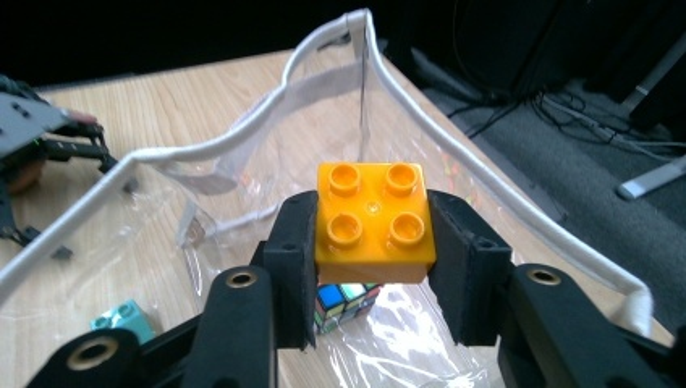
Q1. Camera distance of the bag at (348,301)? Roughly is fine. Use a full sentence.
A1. Judging by eye, the bag at (348,301) is 27cm from the camera.

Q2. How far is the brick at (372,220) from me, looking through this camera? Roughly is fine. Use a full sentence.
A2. The brick at (372,220) appears at a camera distance of 10cm.

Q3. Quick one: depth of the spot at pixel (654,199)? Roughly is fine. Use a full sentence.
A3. From the viewpoint of this photo, the spot at pixel (654,199) is 133cm away.

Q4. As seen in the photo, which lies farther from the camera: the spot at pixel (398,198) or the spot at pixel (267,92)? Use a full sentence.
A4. Ranking the spot at pixel (398,198) and the spot at pixel (267,92) by depth, the farther comes out as the spot at pixel (267,92).

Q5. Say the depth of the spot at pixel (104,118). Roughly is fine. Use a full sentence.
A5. From the viewpoint of this photo, the spot at pixel (104,118) is 43cm away.

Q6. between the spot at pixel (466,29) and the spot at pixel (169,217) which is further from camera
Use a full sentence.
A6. Out of the spot at pixel (466,29) and the spot at pixel (169,217), the one further from the camera is the spot at pixel (466,29).

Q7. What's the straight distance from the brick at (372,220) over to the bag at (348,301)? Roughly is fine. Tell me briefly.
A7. Straight-line distance, the brick at (372,220) to the bag at (348,301): 18cm.

